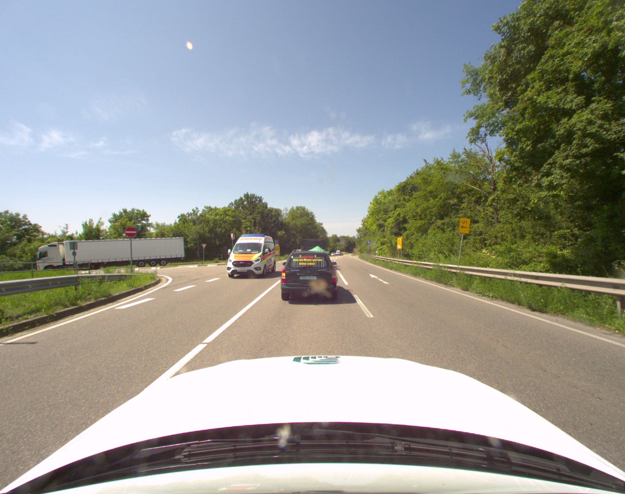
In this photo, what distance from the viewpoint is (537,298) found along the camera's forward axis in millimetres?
6750

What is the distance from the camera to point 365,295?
9.32m

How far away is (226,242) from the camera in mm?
56382

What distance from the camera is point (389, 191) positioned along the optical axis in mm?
52077

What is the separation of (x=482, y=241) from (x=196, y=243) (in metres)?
46.9

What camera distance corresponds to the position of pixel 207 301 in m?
8.45

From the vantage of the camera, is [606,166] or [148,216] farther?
[148,216]

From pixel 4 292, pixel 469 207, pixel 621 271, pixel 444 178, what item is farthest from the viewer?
pixel 444 178

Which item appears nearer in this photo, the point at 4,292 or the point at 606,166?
the point at 4,292

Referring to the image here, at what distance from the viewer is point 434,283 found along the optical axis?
12321 mm

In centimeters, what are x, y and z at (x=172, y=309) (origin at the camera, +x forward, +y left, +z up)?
(749, 363, -158)

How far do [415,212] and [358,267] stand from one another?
22.2ft

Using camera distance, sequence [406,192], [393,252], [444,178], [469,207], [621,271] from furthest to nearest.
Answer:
[406,192] → [393,252] → [444,178] → [469,207] → [621,271]

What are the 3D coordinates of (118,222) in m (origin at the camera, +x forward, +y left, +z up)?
(48.81, 32.87, 4.06)

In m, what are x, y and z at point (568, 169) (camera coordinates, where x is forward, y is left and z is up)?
(8.67, -7.67, 2.29)

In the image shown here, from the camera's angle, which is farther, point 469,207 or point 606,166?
point 469,207

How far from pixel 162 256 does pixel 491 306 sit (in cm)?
4225

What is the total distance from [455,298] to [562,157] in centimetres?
512

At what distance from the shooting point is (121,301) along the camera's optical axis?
880cm

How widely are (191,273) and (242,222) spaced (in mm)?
45658

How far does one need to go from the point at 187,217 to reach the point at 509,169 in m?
61.2

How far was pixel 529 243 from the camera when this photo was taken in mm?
12870

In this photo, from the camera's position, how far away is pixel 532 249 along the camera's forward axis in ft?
36.8
